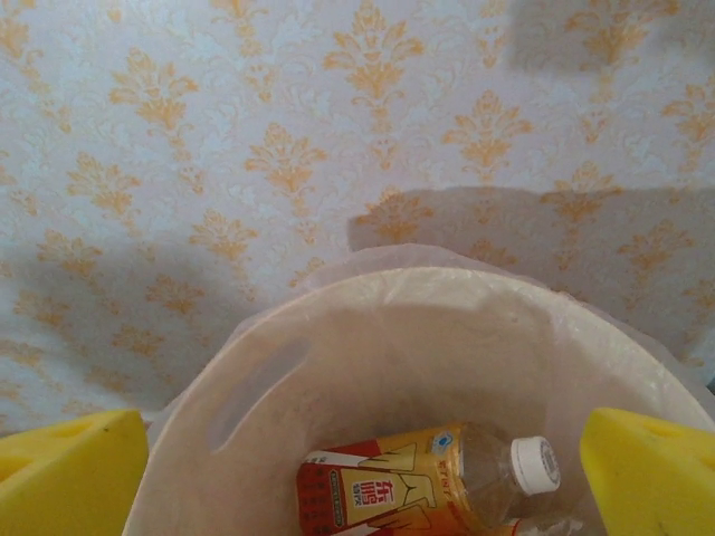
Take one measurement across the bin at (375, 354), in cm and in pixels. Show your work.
Physical size ≈ 25.1 cm
Edge pixels: (172, 412), (686, 379)
Size in pixels = √((686 - 172)² + (412 - 379)²) = 515 px
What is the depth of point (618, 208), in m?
0.336
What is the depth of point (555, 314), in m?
0.248
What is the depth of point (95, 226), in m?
0.357
